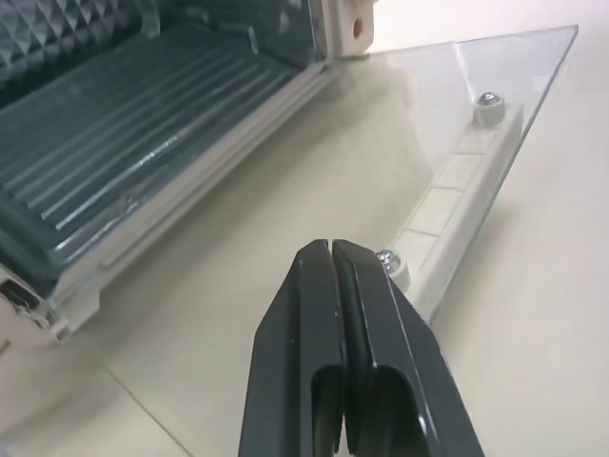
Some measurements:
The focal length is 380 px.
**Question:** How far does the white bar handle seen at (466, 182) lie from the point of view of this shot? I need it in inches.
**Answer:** 6.0

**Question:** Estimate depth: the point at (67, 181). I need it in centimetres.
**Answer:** 21.3

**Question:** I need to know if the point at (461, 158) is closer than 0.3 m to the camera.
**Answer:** Yes

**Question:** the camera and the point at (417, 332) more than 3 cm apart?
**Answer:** Yes

